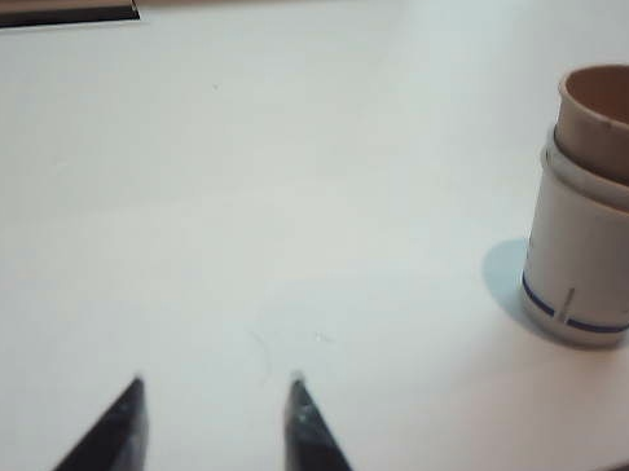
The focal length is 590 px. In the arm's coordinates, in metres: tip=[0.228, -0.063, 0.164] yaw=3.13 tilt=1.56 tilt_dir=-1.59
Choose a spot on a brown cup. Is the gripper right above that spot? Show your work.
Brown cup: pixel (616, 130)
Where the gripper would land: below the image
Offset right in the image ≈ 0.138 m
Offset up in the image ≈ 0.140 m
Image right, in the arm's axes = (cos(yaw), sin(yaw)) = (cos(3.13), sin(3.13)) = (-1.000, 0.012)
Image up, in the arm's axes = (-sin(yaw), cos(yaw)) = (-0.012, -1.000)
Move = offset right × image right + offset up × image up = 0.138 × (-1.000, 0.012) + 0.140 × (-0.012, -1.000) = (-0.140, -0.138) m
Target = tip + move = (0.228, -0.063) + (-0.140, -0.138) = (0.088, -0.201) m
Length of the move = √((-0.140)² + (-0.138)²) = 0.197 m
Lined up (within 0.02 m)? 0.197 ≥ 0.02, so no
